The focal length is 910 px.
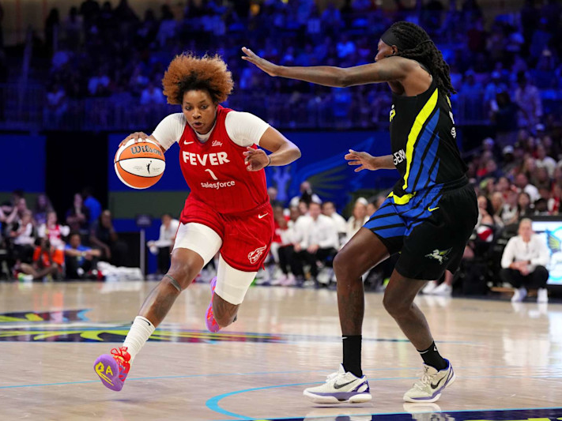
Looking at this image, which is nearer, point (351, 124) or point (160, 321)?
point (160, 321)

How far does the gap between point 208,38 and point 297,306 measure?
13.6 meters

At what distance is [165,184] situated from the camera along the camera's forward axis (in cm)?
2427

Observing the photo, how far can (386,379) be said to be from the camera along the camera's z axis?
619 centimetres

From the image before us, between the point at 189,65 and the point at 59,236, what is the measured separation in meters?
14.9

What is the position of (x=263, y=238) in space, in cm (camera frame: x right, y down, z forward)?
(-12, 20, 650)

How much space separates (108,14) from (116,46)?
5.38 feet

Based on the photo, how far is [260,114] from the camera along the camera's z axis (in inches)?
884

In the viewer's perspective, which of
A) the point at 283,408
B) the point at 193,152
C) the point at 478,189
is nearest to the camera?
the point at 283,408

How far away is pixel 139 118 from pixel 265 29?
14.5 feet

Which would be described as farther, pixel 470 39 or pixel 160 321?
pixel 470 39

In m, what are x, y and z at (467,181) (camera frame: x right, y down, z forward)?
(1.09, -0.17, 5.29)

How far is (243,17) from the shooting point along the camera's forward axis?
25736 millimetres

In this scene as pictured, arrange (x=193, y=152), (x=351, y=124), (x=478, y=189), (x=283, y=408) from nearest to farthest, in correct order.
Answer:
(x=283, y=408) → (x=193, y=152) → (x=478, y=189) → (x=351, y=124)

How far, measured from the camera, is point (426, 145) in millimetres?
5179

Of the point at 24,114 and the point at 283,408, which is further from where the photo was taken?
the point at 24,114

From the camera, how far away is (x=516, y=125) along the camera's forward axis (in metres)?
20.7

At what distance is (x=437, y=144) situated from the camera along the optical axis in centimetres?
517

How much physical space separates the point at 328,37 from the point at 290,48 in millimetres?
1042

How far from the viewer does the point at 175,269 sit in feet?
18.8

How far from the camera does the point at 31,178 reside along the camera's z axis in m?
25.2

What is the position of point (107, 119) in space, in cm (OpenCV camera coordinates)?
(-456, -238, 2376)

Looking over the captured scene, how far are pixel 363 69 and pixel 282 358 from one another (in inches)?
122
